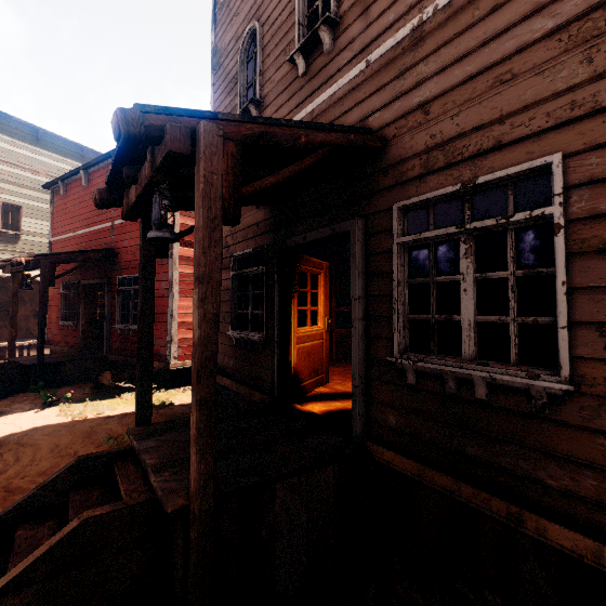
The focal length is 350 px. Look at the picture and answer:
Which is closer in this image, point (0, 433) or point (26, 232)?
point (0, 433)

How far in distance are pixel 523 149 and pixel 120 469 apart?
4.34 meters

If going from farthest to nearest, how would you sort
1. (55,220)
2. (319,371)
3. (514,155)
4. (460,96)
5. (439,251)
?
1. (55,220)
2. (439,251)
3. (319,371)
4. (460,96)
5. (514,155)

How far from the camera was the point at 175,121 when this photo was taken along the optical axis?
2.43m

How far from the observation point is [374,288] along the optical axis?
354 cm

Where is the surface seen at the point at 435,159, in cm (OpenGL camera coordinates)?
(116, 125, -294)

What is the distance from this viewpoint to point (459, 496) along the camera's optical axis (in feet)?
8.77

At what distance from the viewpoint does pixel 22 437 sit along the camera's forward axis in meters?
5.93

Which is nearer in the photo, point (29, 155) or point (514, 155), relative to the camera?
point (514, 155)

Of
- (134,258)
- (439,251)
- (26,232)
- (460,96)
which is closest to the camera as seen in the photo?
(460,96)

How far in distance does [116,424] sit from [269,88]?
6.35m

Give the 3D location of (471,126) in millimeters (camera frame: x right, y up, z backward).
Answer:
(1342, 1408, -2657)

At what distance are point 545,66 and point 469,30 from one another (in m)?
0.83

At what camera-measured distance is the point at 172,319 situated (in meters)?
8.90

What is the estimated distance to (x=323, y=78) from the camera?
4.29 meters

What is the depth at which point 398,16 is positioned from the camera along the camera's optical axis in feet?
10.7

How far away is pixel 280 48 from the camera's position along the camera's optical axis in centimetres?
519

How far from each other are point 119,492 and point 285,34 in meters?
6.36

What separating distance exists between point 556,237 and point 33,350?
18815 millimetres

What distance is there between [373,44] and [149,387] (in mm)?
4639

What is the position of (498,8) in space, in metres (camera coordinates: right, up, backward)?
(1.48, 2.23, -2.48)

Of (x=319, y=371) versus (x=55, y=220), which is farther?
(x=55, y=220)

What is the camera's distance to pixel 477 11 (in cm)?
261
